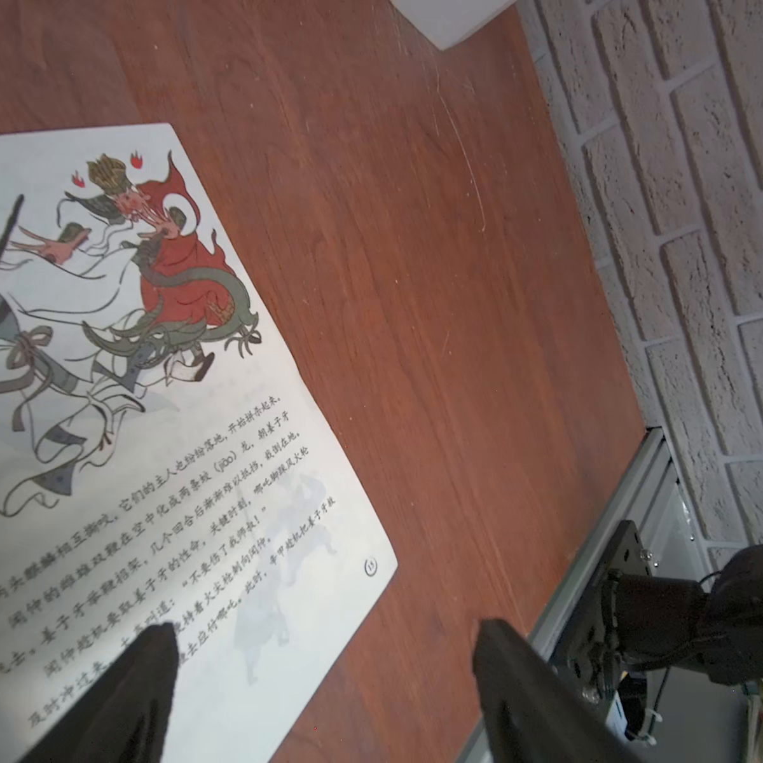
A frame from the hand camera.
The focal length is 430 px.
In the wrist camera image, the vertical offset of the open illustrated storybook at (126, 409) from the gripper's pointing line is 1cm up.
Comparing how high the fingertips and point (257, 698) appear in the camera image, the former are higher.
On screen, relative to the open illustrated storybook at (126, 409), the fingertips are lower.
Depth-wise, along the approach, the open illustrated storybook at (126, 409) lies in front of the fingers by 7cm.
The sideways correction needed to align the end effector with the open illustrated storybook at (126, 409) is 8cm left.
